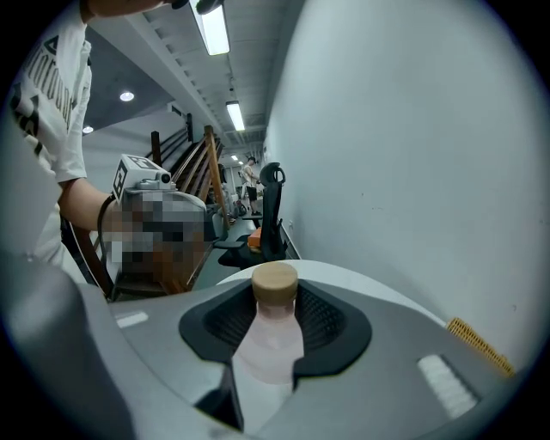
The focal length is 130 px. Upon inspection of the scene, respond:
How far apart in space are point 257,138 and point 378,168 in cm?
403.3

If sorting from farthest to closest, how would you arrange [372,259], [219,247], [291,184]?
[291,184], [219,247], [372,259]

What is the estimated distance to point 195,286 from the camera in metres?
1.307

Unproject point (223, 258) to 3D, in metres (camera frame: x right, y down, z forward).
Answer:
(-0.497, 0.373, 1.090)

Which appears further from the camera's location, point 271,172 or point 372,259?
point 271,172

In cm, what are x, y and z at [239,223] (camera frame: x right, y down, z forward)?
(-109.2, 17.1, 356.1)

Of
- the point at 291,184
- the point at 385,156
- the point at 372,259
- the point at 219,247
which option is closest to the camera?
the point at 385,156

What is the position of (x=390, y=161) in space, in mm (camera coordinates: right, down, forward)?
(317, -155, 281)

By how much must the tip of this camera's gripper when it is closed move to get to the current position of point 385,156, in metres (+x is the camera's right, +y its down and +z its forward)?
(0.320, -0.229, 0.188)

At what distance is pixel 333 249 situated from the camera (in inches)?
27.73

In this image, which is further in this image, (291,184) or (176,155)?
(176,155)

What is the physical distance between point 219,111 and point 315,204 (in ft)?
9.863

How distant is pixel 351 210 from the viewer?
503 millimetres

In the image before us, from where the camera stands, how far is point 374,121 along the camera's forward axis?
29.1 cm

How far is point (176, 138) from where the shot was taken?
3.219 metres

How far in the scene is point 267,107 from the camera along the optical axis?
2.215 meters

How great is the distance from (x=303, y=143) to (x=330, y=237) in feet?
2.393

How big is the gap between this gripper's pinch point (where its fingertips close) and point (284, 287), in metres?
0.031

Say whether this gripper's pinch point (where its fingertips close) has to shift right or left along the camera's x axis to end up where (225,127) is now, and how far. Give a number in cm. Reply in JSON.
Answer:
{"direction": "left", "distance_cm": 143.5}

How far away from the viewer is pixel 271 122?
7.141 ft

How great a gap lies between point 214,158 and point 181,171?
1.412m

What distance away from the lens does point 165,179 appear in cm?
18.8

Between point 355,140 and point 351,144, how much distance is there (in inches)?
1.18

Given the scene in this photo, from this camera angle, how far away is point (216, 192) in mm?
2711

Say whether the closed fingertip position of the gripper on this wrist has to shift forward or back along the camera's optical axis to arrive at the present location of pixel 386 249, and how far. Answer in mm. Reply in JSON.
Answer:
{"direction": "forward", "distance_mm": 230}

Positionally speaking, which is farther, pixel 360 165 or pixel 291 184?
pixel 291 184

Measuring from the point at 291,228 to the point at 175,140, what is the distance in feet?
14.938
